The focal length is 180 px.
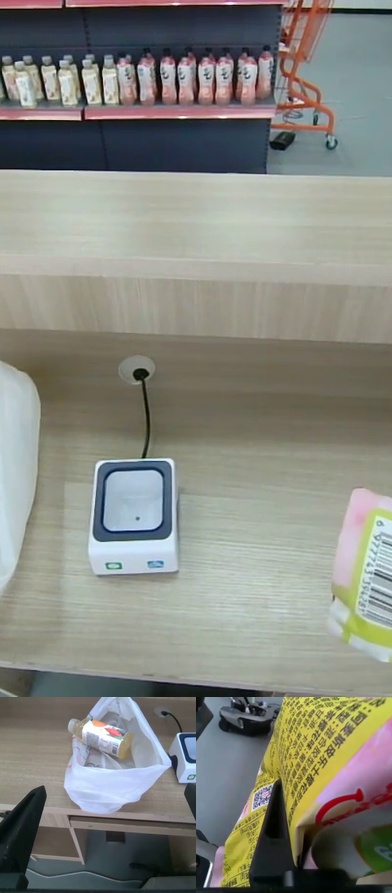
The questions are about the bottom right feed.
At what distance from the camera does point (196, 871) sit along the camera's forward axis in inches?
29.75

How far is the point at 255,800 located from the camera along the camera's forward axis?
0.127 meters

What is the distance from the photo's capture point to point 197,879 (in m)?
0.733

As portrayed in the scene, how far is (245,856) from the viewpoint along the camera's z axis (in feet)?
0.343
